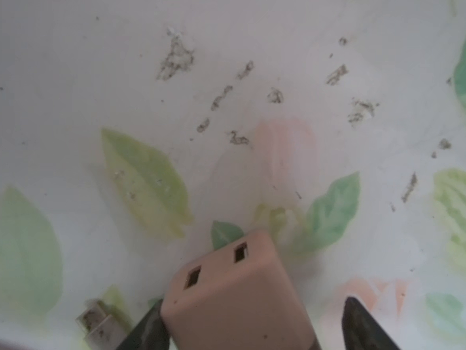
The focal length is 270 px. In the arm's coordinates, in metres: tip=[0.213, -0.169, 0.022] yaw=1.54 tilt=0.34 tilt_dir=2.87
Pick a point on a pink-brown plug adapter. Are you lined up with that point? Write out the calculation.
Pink-brown plug adapter: pixel (241, 330)
Where the gripper would land: (260, 315)
Gap right in the image ≈ -0.006 m
Gap up in the image ≈ 0.004 m
Image right, in the arm's axes = (cos(yaw), sin(yaw)) = (cos(1.54), sin(1.54)) = (0.031, 1.000)
Image up, in the arm's axes = (-sin(yaw), cos(yaw)) = (-1.000, 0.031)
Move = gap right × image right + gap up × image up = -0.006 × (0.031, 1.000) + 0.004 × (-1.000, 0.031) = (-0.004, -0.006) m
Goal = tip + move = (0.213, -0.169) + (-0.004, -0.006) = (0.209, -0.175) m
Distance to move = √((-0.004)² + (-0.006)²) = 0.007 m
Lined up (within 0.02 m)? 0.007 < 0.02, so yes
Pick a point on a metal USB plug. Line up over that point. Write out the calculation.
Metal USB plug: pixel (98, 326)
Where the gripper would land: (260, 315)
Gap right in the image ≈ -0.061 m
Gap up in the image ≈ -0.008 m
Image right, in the arm's axes = (cos(yaw), sin(yaw)) = (cos(1.54), sin(1.54)) = (0.031, 1.000)
Image up, in the arm's axes = (-sin(yaw), cos(yaw)) = (-1.000, 0.031)
Move = gap right × image right + gap up × image up = -0.061 × (0.031, 1.000) + (-0.008) × (-1.000, 0.031) = (0.006, -0.061) m
Goal = tip + move = (0.213, -0.169) + (0.006, -0.061) = (0.219, -0.230) m
Distance to move = √(0.006² + (-0.061)²) = 0.061 m
Lined up already (within 0.02 m)? 0.061 ≥ 0.02, so no
